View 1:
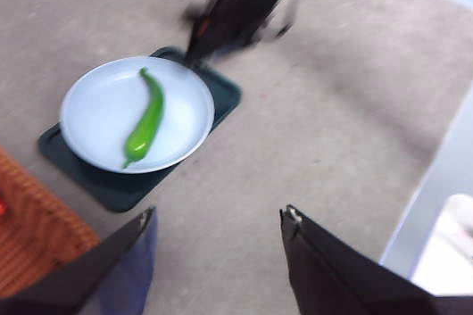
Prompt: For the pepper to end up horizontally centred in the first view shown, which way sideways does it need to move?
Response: right

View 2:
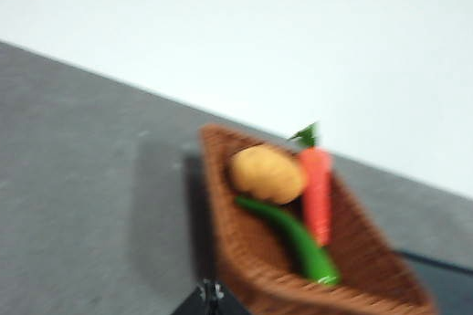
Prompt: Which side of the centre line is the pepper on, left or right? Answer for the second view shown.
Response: right

